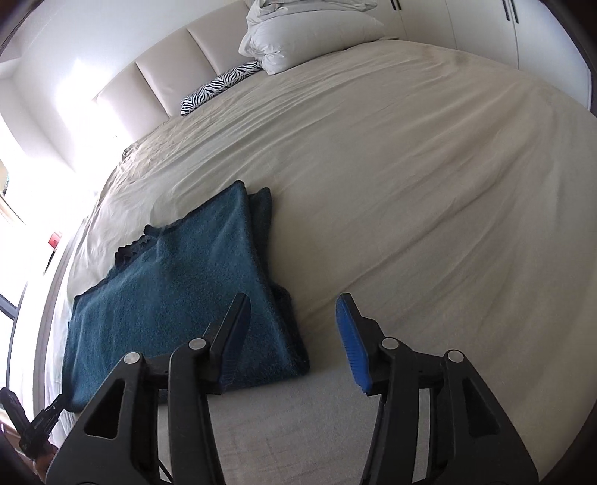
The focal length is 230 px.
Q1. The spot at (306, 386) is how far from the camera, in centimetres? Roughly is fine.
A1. 15

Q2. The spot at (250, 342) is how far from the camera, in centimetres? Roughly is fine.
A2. 18

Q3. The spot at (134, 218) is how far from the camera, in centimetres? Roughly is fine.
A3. 48

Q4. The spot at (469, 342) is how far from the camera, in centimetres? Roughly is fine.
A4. 12

